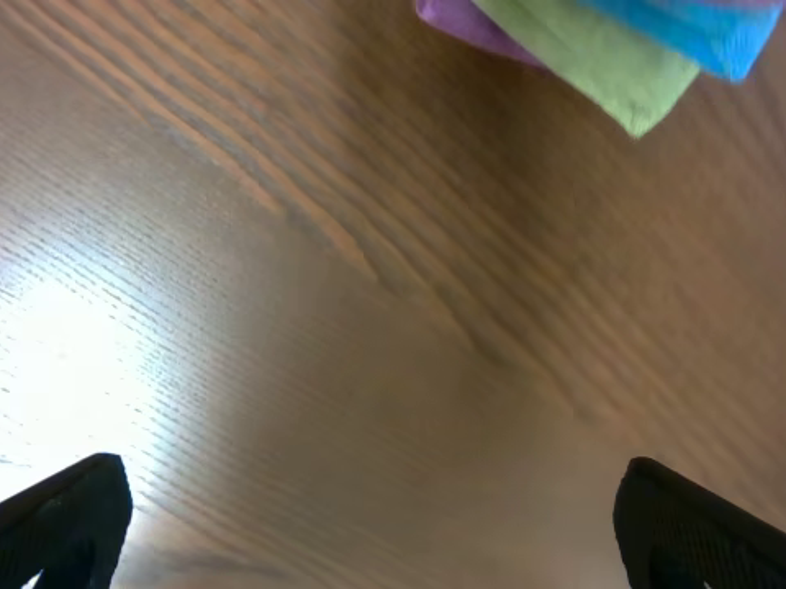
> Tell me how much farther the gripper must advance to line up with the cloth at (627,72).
around 20.5 centimeters
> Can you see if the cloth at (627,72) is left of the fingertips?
no
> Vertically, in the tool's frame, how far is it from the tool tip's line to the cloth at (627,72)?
up by 5.6 centimeters
